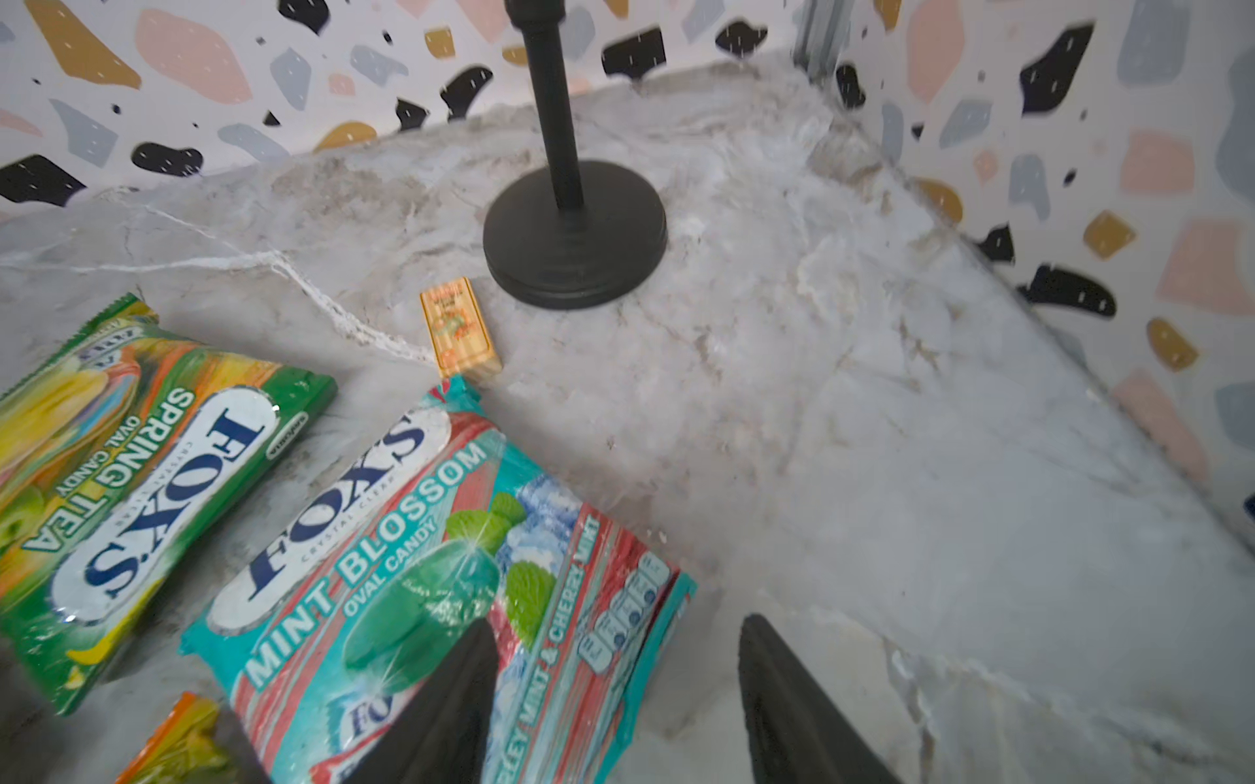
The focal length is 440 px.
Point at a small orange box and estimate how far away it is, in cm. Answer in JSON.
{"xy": [462, 331], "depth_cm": 23.0}
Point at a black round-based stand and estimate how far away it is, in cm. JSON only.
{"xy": [573, 230], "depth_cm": 25.3}
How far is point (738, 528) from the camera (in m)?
0.185
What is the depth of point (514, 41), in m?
0.360
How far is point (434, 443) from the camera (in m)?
0.179
